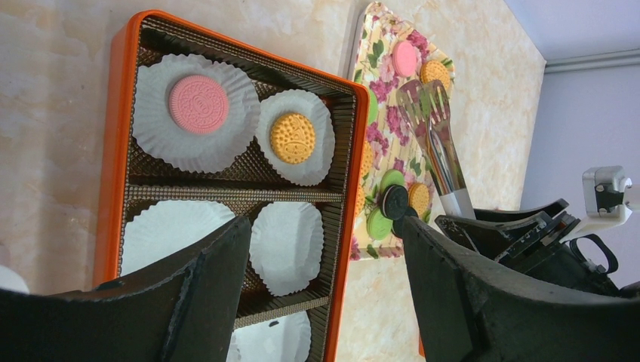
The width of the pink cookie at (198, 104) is 4.4 centimetres.
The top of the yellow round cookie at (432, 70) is 2.3 centimetres above the table.
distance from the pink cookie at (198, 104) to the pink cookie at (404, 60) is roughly 28.6 centimetres
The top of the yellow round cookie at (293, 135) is 1.8 centimetres above the table.
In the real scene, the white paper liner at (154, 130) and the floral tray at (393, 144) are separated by 29.2 centimetres, point to point.
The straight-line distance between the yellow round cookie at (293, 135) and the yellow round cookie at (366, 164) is 12.2 centimetres.
